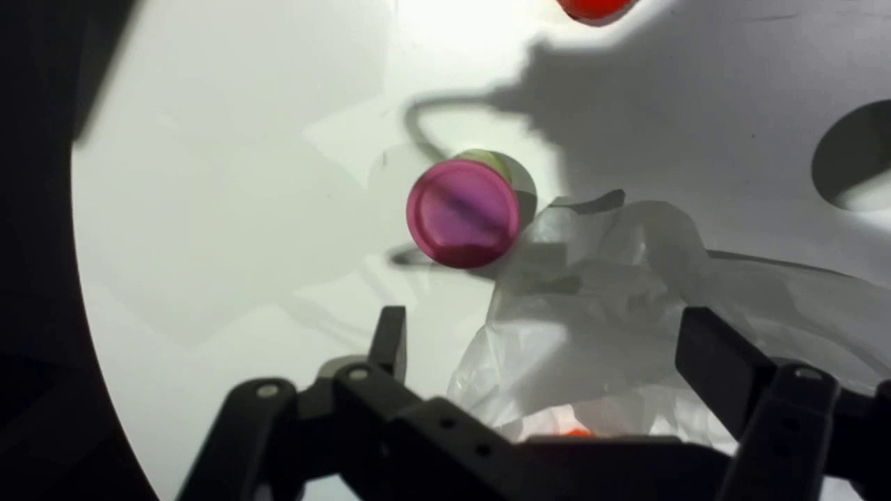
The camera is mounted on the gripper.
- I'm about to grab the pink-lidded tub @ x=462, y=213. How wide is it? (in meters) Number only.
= 0.051
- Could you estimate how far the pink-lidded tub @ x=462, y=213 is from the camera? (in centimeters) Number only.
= 22.8
